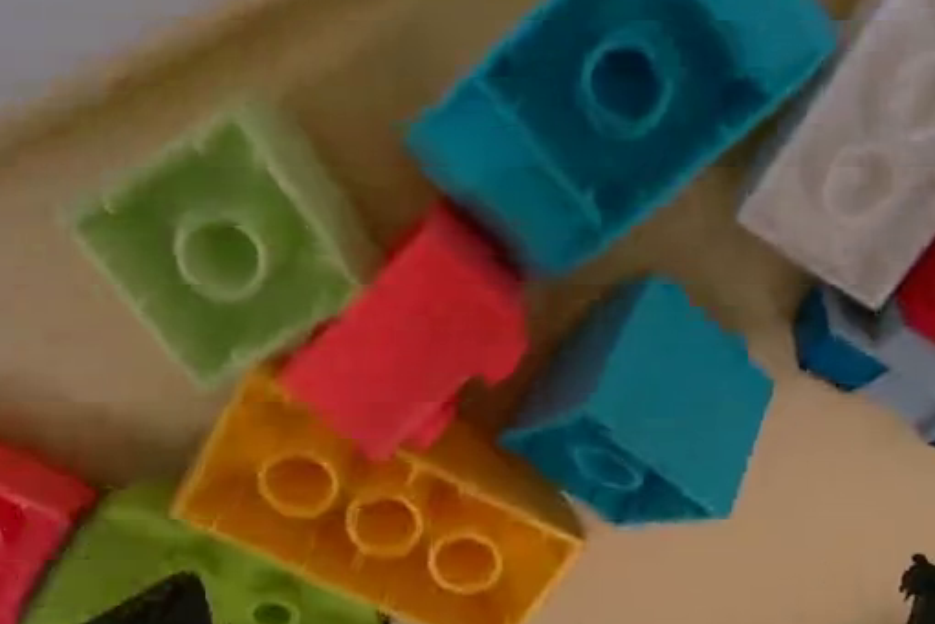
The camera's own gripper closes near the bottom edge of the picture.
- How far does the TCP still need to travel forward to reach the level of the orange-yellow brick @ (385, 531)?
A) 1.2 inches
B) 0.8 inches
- A) 1.2 inches
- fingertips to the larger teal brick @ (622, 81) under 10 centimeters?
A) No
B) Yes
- B) Yes
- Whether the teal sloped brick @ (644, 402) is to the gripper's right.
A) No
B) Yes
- B) Yes
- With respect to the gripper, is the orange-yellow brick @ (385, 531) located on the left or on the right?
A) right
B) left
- B) left
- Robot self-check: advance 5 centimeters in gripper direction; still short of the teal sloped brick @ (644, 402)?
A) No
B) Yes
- A) No
